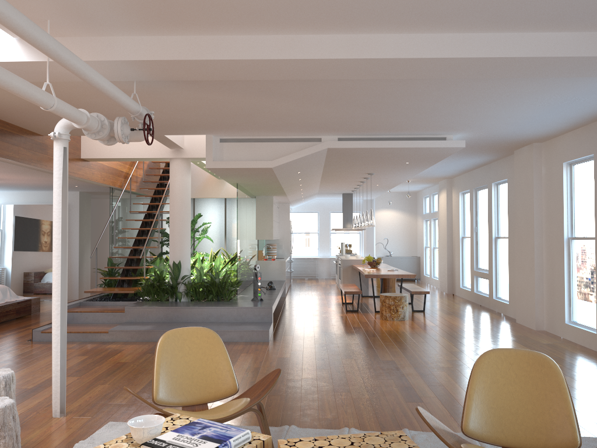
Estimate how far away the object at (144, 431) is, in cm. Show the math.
Endpoints: (131, 434), (164, 417)
Real span ≈ 15.4 cm
Span in the image = sqrt((164 - 131)^2 + (434 - 417)^2) = 37 px
Focal length ≈ 520 px
Depth = focal length * real span / span in the image = 520 * 15.4 / 37 = 216.4 cm
